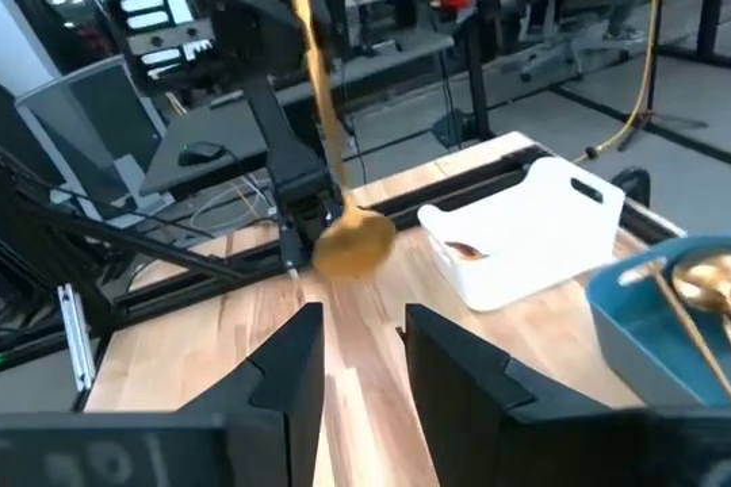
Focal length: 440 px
Query: What advance is still needed to bring the fingertips level with the gold utensil at 353,244? Answer in meters. Roughly is fine.
Result: ~0.13 meters.
Query: How far across, left or right, is the teal bin at 639,313 from the jaws? Answer in meters. Roughly is fine.
Result: 0.28 meters to the right.
Query: How far is it, along the gripper's heading, from the fingertips to the teal bin at 639,313? Answer in meters. Roughly is fine.
Result: ~0.27 meters.
